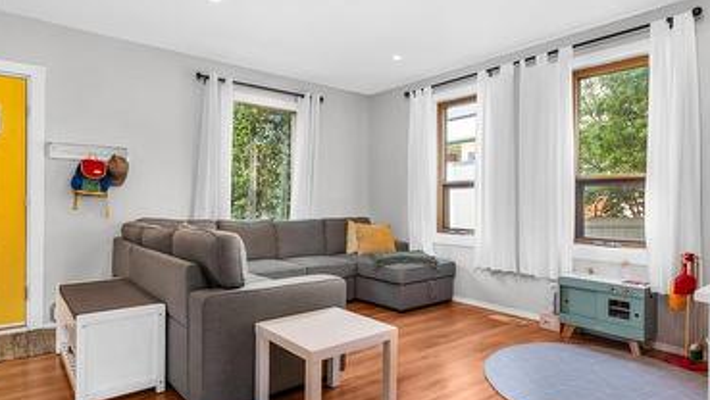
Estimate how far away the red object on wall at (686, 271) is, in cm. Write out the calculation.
Endpoints: (684, 252), (684, 295)
Physical size: about 29.8 cm
Size in pixels = 295 - 252 = 43 px
Focal length: about 420 px
Distance = focal length * physical size / size in pixels = 420 * 29.8 / 43 = 291.1 cm
